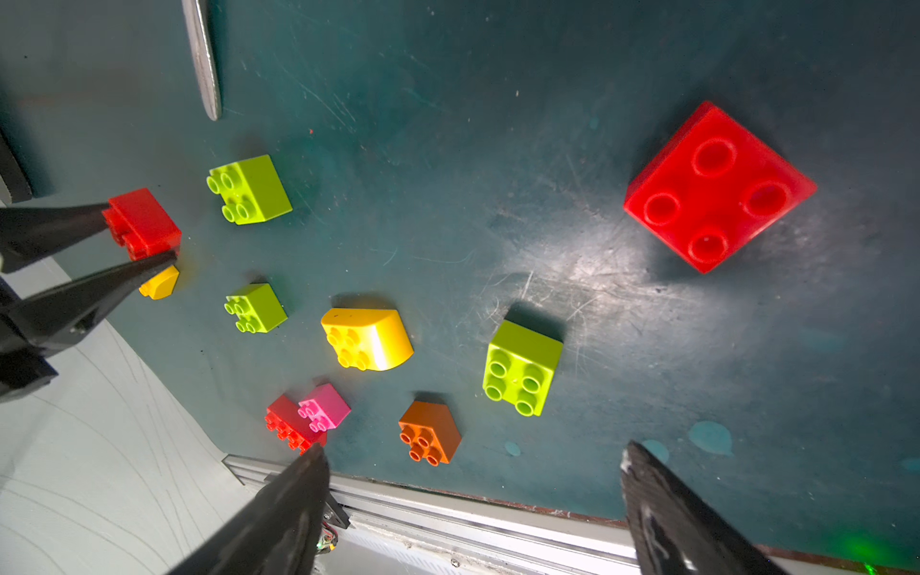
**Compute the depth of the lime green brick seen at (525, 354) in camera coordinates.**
0.147m

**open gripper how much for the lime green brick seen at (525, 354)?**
0.030m

